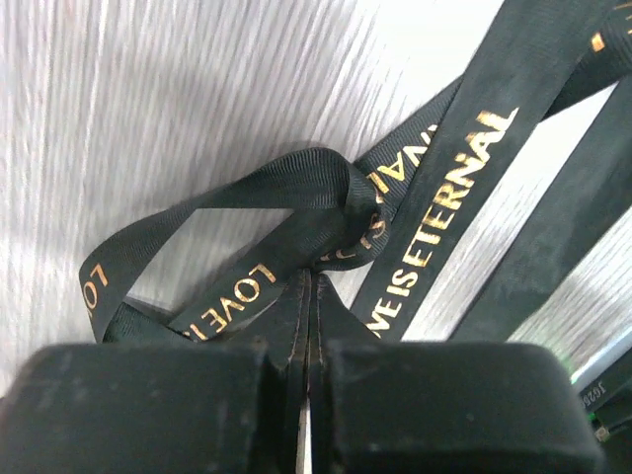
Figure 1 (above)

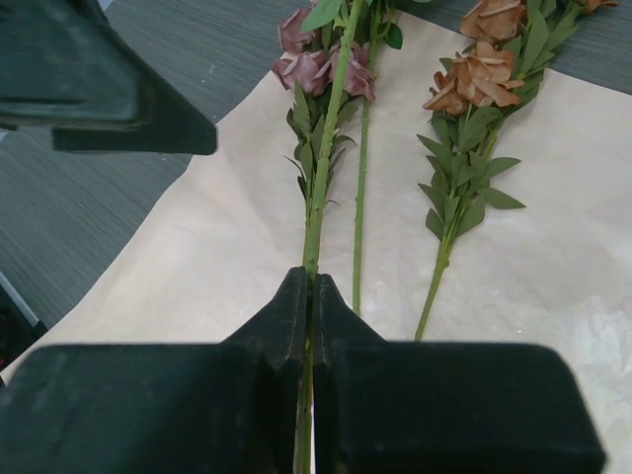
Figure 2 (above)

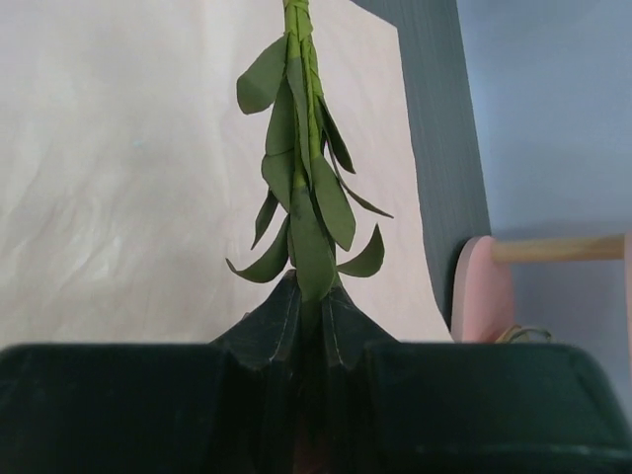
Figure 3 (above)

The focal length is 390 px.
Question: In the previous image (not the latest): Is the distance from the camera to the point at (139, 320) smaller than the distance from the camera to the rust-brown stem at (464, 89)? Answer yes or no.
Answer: no

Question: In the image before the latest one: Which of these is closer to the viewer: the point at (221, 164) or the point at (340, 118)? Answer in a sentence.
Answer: Pretty sure it's the point at (340, 118).

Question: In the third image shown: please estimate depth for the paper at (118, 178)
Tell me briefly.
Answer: Close to 20.1 cm.

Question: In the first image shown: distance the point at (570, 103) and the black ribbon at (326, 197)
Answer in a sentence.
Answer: It comes to 8.2 cm.

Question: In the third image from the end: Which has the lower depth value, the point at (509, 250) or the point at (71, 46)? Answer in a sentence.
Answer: I'd say the point at (71, 46).

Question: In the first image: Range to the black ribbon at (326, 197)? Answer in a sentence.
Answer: The camera is 13.0 cm from the black ribbon at (326, 197).

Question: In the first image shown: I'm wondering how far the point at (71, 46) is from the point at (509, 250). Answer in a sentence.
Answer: My estimate is 16.0 cm.

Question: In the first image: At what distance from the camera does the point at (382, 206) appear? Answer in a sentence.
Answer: It's about 13.1 cm away.

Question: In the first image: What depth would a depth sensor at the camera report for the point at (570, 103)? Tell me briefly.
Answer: Somewhere near 11.9 cm.

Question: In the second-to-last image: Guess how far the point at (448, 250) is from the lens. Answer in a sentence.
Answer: The depth is 29.2 cm.

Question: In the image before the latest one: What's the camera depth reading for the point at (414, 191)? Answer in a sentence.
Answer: The camera is 32.1 cm from the point at (414, 191).

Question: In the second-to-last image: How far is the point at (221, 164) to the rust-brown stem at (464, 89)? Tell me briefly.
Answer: Estimated: 23.4 cm.

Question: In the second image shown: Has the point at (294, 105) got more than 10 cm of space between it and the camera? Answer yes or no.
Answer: yes

